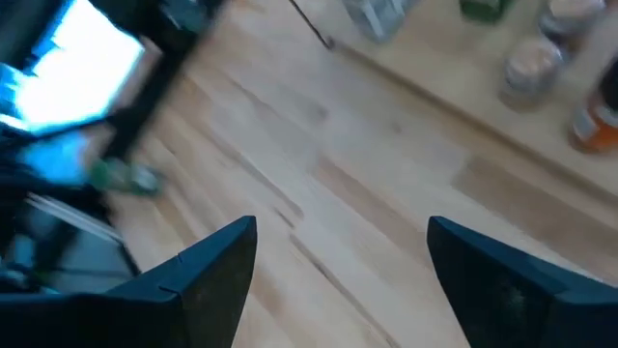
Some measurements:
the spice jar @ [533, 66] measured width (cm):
4
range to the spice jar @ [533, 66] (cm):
23
